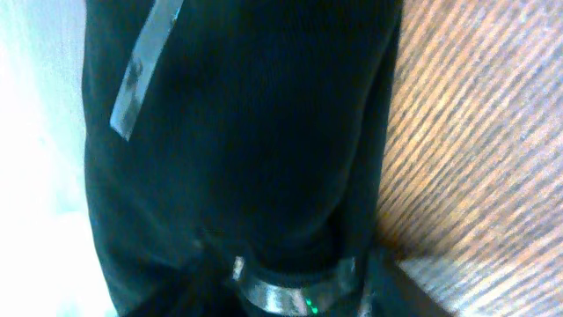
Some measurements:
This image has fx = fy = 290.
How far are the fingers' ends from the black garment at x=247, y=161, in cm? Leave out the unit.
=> 3.7
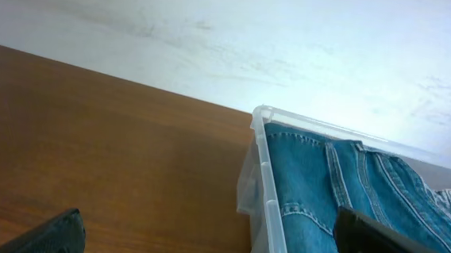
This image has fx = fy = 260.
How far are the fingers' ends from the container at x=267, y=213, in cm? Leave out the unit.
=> 13.3
